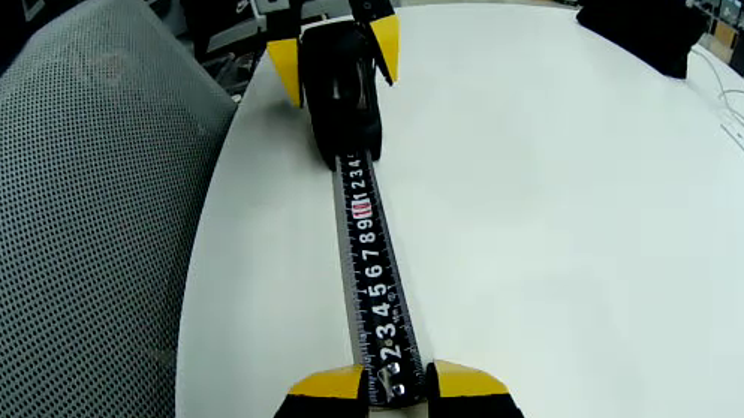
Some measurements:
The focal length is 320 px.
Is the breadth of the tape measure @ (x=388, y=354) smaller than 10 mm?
no

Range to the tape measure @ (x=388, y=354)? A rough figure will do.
It's roughly 123 mm from the lens.

